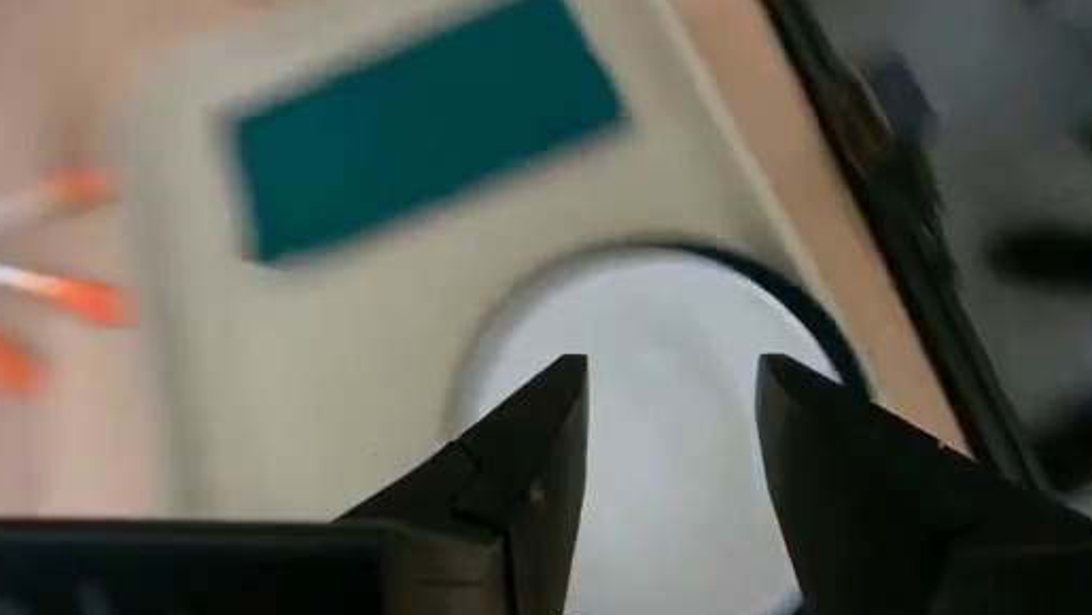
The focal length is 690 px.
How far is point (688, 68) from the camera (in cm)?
40.7
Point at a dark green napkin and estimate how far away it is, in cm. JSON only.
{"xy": [484, 94], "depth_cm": 42.4}
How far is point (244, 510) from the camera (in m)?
0.35
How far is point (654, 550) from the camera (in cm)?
33.1
